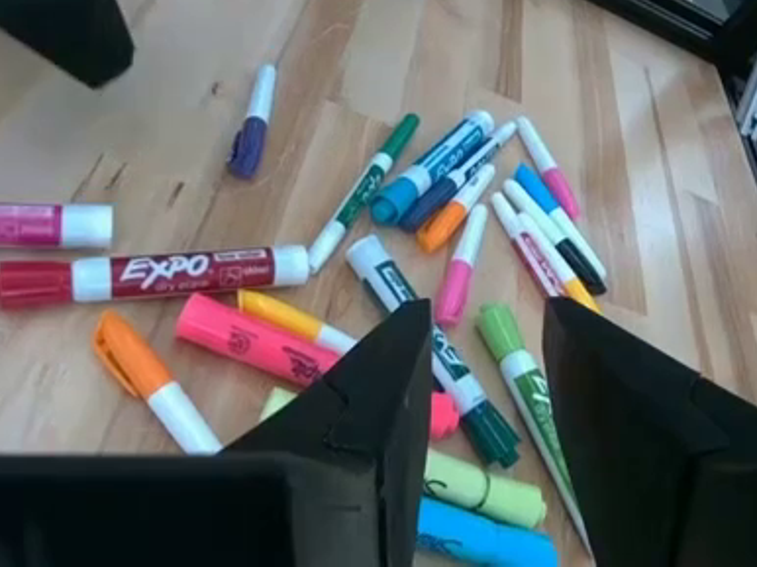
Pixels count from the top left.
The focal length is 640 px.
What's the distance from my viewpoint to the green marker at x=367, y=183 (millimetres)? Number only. 339
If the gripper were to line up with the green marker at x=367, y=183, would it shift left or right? left
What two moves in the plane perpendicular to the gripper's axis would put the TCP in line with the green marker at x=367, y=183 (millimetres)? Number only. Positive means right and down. -47, 42
